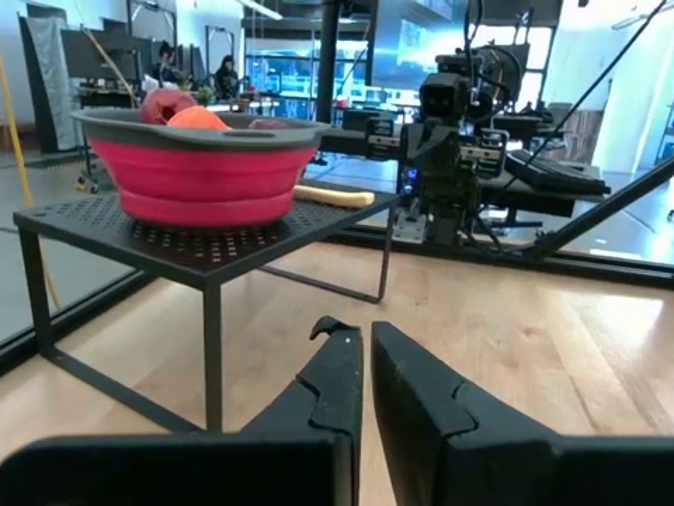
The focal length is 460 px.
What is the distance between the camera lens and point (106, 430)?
1.076 feet

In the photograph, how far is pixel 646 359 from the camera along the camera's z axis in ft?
1.613

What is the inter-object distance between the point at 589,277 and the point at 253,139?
635 millimetres

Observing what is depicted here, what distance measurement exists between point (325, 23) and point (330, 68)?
117 millimetres

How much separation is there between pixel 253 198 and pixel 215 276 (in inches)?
2.81

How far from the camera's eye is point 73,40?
160.81 inches

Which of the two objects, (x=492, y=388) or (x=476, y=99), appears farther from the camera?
(x=476, y=99)

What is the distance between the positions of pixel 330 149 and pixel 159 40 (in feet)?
13.606

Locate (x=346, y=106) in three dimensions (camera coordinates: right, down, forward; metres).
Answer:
(0.025, -0.424, 1.318)

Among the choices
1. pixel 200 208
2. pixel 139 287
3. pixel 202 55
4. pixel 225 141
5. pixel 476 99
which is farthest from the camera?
pixel 202 55

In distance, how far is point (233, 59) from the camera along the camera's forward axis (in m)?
4.746

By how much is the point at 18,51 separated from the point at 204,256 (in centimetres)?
597.8

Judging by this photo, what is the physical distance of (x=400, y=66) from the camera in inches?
45.52

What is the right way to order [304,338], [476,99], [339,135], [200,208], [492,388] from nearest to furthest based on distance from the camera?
1. [200,208]
2. [492,388]
3. [304,338]
4. [476,99]
5. [339,135]

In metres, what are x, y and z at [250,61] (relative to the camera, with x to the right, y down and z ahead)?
(-0.915, -2.021, 4.762)

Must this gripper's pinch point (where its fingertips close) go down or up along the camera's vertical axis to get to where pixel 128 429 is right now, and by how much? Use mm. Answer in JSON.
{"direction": "down", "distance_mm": 112}

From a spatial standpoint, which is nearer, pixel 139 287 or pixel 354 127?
pixel 139 287

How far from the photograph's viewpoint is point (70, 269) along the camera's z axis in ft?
8.766

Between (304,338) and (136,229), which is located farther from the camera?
(304,338)

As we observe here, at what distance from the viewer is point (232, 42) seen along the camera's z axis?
4677mm

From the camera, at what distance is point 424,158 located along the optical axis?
55.6cm

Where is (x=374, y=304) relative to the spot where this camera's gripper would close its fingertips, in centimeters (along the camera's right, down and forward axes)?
(4.0, 4.4, 46.0)

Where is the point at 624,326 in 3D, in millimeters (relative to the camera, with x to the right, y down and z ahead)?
(349, 90, 562)

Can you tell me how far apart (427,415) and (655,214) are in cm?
551.7

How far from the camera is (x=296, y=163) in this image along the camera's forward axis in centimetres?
32.7

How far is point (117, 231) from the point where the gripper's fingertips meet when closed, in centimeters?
28.7

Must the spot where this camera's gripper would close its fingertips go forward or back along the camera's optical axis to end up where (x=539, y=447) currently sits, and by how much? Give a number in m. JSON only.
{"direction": "back", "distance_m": 0.072}
